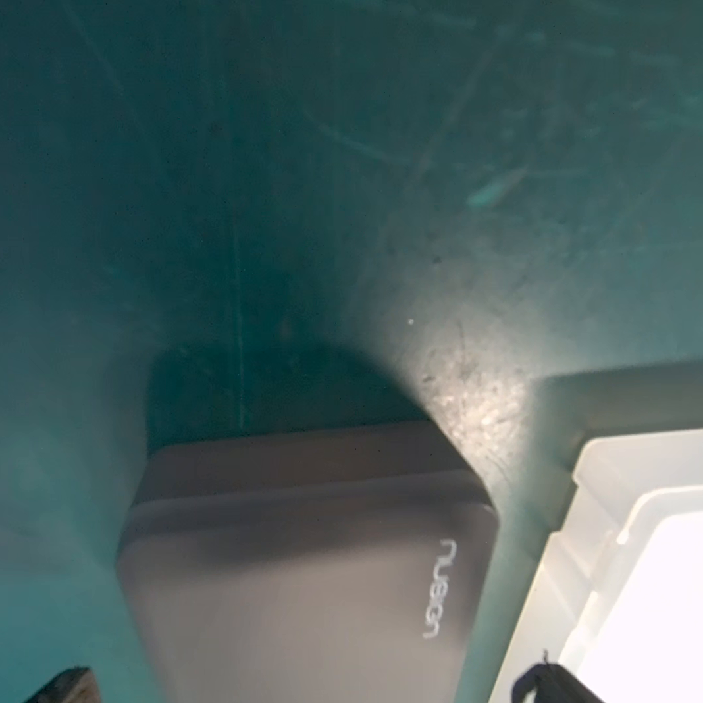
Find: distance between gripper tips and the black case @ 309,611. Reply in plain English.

The black case @ 309,611 sits 18 millimetres from the gripper's fingertips.

